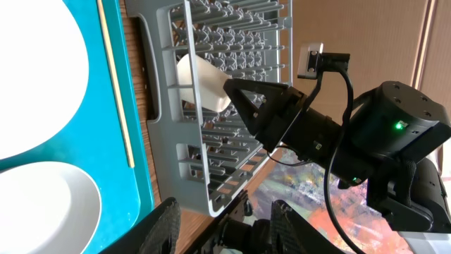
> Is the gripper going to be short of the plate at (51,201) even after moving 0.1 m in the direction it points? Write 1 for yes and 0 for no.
1
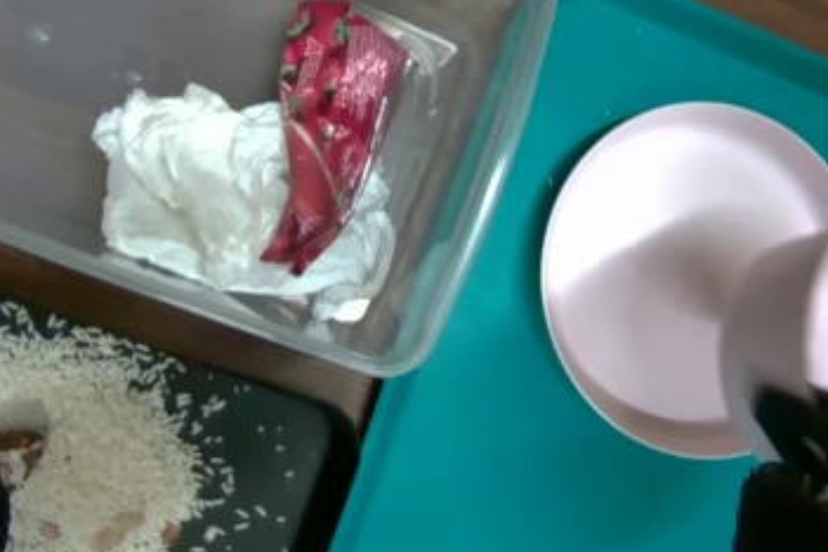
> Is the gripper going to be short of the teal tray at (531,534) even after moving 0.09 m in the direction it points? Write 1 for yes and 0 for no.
1
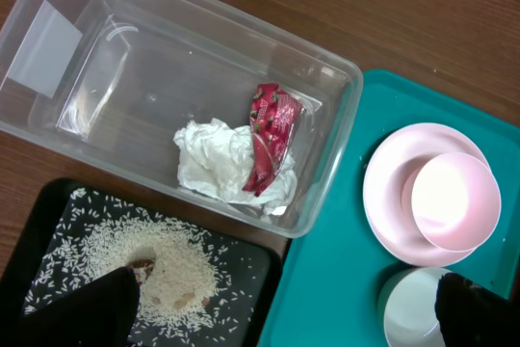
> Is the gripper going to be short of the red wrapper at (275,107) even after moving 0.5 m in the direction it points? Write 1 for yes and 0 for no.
0
